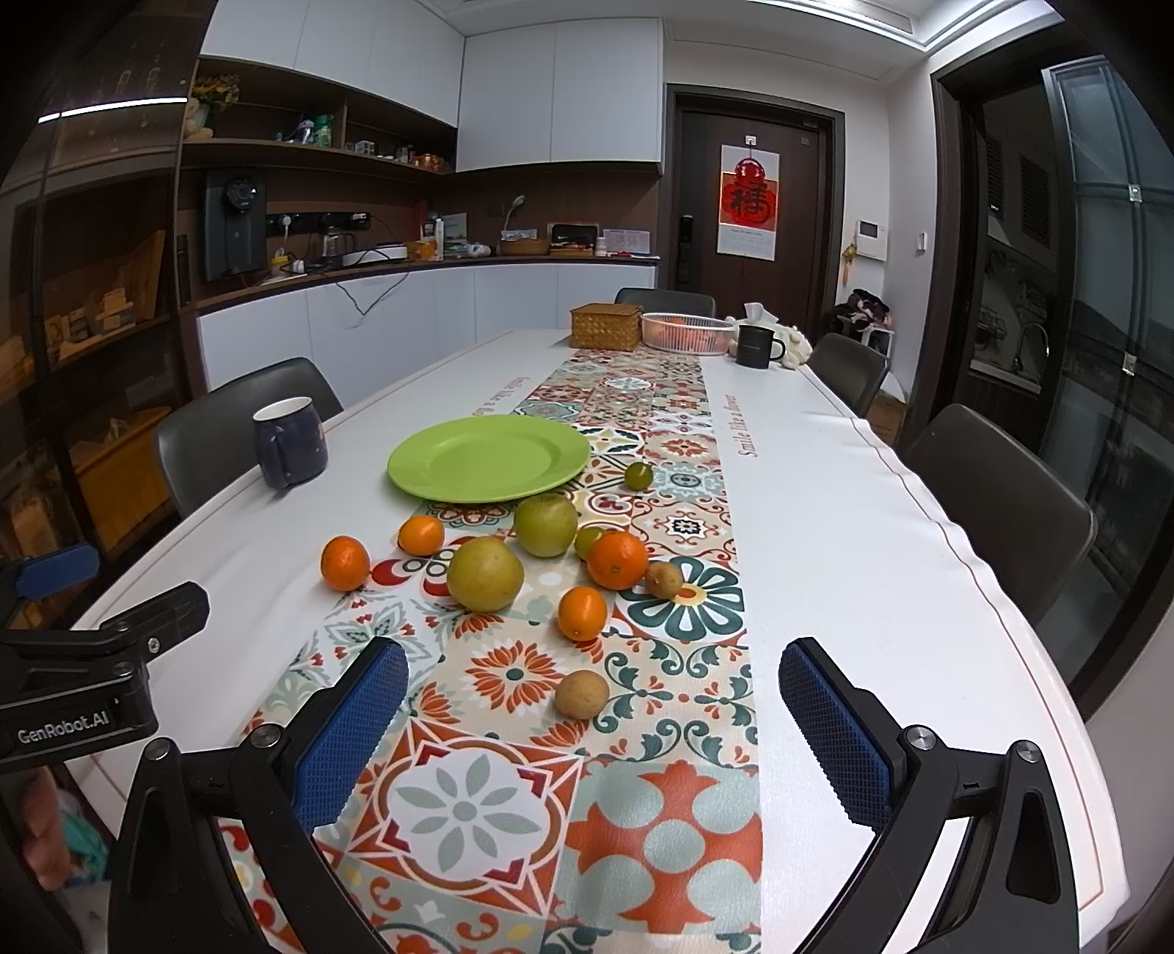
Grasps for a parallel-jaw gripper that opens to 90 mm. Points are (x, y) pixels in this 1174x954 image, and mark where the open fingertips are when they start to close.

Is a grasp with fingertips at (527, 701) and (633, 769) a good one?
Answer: No

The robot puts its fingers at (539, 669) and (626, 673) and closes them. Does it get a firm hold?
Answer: No

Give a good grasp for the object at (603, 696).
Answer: [[536, 702], [628, 704]]

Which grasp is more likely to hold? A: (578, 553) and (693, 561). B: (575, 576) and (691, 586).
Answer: B

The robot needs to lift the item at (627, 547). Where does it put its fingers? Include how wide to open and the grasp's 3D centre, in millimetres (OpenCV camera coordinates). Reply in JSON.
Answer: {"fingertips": [[576, 575], [690, 581]], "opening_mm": 81, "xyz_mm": [28, 52, 317]}

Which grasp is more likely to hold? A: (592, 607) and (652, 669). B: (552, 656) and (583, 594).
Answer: B

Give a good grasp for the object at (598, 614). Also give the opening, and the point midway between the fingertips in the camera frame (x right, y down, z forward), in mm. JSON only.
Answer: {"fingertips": [[543, 625], [621, 627]], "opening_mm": 50, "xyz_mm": [-7, 77, 280]}

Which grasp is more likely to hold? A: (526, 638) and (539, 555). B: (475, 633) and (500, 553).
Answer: B

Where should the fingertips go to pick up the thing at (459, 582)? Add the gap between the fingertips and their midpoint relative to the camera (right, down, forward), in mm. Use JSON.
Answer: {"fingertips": [[438, 573], [543, 602]], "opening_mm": 80, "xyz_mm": [-71, 55, 293]}

